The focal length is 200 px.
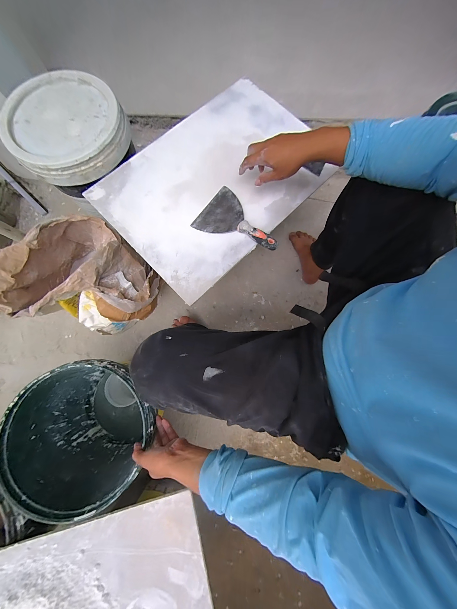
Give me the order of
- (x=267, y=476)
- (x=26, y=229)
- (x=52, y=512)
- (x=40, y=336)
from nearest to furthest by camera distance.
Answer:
(x=267, y=476) → (x=52, y=512) → (x=40, y=336) → (x=26, y=229)

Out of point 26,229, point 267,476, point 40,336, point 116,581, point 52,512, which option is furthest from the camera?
point 26,229

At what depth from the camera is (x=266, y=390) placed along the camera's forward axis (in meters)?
0.309

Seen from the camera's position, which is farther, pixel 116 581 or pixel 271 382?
pixel 116 581

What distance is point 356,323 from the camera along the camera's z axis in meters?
0.293

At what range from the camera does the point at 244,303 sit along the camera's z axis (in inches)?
32.41

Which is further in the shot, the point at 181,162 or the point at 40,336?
the point at 40,336

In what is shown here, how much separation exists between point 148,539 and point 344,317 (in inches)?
22.09

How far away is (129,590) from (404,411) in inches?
23.20

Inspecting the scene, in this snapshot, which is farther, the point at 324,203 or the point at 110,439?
the point at 324,203

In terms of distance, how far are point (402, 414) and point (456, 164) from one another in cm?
36.5

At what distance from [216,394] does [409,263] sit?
44.4cm

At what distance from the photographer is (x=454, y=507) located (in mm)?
131

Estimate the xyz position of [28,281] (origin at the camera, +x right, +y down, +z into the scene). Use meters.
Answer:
(-0.527, -0.062, 0.528)

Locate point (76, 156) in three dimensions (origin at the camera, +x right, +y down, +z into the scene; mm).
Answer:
(-372, -362, 492)

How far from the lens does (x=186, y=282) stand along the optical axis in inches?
18.99

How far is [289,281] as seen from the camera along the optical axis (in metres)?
0.849

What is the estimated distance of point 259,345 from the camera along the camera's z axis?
34.4cm

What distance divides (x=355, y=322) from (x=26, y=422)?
745 mm

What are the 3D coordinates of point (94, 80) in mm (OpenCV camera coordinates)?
(-360, -603, 538)

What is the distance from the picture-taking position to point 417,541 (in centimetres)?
15.1

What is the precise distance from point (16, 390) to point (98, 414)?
0.351m

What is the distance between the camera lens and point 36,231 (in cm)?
51.6
